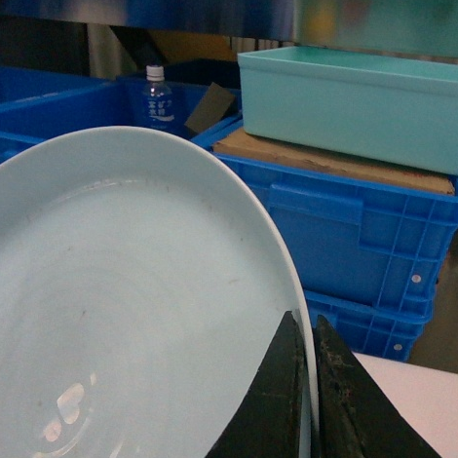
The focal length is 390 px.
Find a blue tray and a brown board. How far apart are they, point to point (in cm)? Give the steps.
Blue tray: pixel (339, 234), depth ≈ 45.2 cm
Brown board: pixel (329, 164), depth ≈ 47.6 cm
Gap across the image ≈ 8.6 cm
Depth gap = 47.6 − 45.2 = 2.4 cm
Distance = √(gap across the image² + depth gap²) = √(8.6² + 2.4²) = 8.9 cm
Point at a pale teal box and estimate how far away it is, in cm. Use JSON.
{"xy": [373, 103], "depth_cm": 44.9}
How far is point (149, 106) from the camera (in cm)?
73.7
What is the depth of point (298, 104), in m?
0.485
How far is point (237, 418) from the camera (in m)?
0.066
